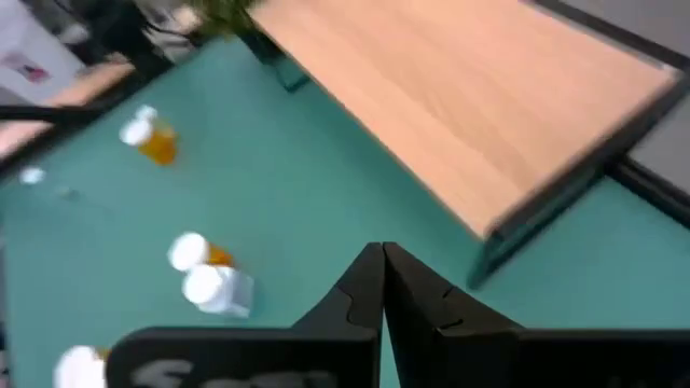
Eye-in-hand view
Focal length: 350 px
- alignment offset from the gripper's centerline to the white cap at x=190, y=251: 7.3 in to the left / 5.4 in down
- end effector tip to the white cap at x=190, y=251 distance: 13.2 in
